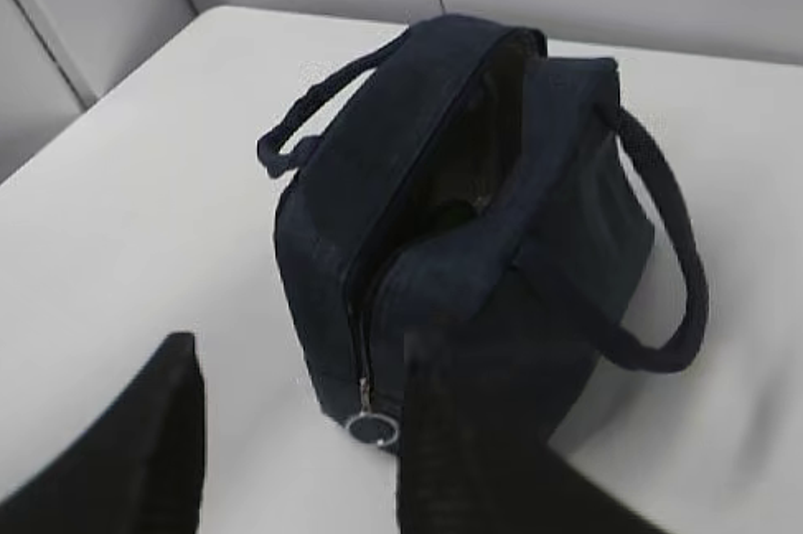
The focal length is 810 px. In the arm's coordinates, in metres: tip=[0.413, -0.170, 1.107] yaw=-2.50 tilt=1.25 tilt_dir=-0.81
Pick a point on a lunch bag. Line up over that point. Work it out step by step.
Lunch bag: at (482, 246)
Going straight down, the gripper lands: below the picture
Gap right in the picture ≈ 0.031 m
Gap up in the picture ≈ 0.174 m
Picture right, in the arm's axes = (cos(yaw), sin(yaw)) = (cos(-2.50), sin(-2.50)) = (-0.801, -0.598)
Picture up, in the arm's axes = (-sin(yaw), cos(yaw)) = (0.598, -0.801)
Move = gap right * picture right + gap up * picture up = 0.031 * (-0.801, -0.598) + 0.174 * (0.598, -0.801) = (0.079, -0.158) m
New position = tip + move = (0.413, -0.170) + (0.079, -0.158) = (0.492, -0.328) m
Distance to move = sqrt(0.079^2 + (-0.158)^2) = 0.177 m
Already lined up (within 0.02 m)? 0.177 >= 0.02, so no
